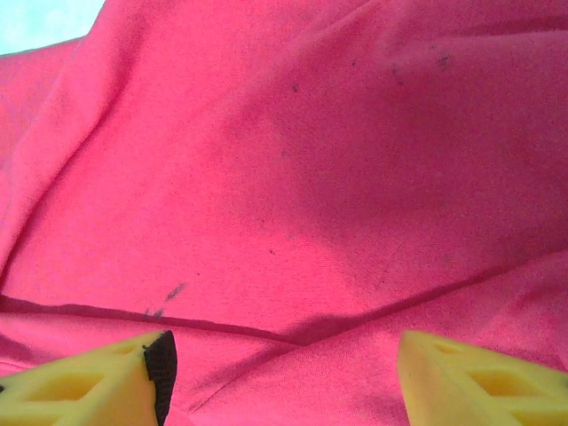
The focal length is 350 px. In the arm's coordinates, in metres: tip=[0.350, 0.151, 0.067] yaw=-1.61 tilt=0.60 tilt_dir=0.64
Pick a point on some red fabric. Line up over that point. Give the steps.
Red fabric: at (287, 184)
Spot straight below the gripper: (339, 301)
Error right in the image ≈ -0.023 m
Error up in the image ≈ 0.050 m
Image right, in the arm's axes = (cos(yaw), sin(yaw)) = (cos(-1.61), sin(-1.61)) = (-0.039, -0.999)
Image up, in the arm's axes = (-sin(yaw), cos(yaw)) = (0.999, -0.039)
Move = error right × image right + error up × image up = -0.023 × (-0.039, -0.999) + 0.050 × (0.999, -0.039) = (0.051, 0.021) m
Target = tip + move = (0.350, 0.151) + (0.051, 0.021) = (0.401, 0.172) m
Length of the move = √(0.051² + 0.021²) = 0.055 m
Already lined up (within 0.02 m)? 0.055 ≥ 0.02, so no
